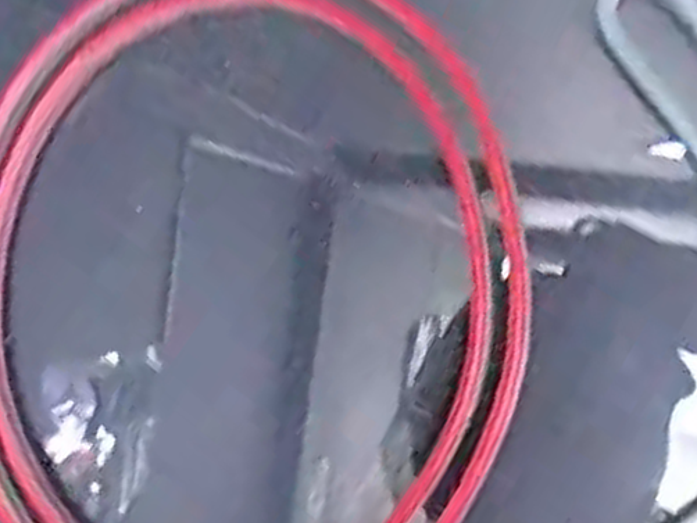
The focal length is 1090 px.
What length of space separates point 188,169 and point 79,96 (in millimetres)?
49

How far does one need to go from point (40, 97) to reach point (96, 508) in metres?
0.153

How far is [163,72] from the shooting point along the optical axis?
393mm

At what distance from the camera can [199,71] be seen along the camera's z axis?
39.2 cm

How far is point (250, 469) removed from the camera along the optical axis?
0.397 meters

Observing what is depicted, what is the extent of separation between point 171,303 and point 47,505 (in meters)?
0.088

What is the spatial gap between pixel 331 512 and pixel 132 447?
7.8 centimetres

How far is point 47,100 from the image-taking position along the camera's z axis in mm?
394

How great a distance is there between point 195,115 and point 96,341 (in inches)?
3.63

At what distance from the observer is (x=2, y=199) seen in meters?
0.393

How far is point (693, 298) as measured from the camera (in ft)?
1.363

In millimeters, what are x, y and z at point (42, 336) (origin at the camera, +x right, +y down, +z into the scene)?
(-115, 28, 401)

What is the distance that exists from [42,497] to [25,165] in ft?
0.405

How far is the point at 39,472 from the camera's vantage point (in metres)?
0.396

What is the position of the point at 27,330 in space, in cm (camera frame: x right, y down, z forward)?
(-12.1, 2.6, 40.1)

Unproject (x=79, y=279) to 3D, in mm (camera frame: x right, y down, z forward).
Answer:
(-101, 7, 402)

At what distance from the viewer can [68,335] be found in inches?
15.82

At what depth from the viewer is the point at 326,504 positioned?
15.31 inches
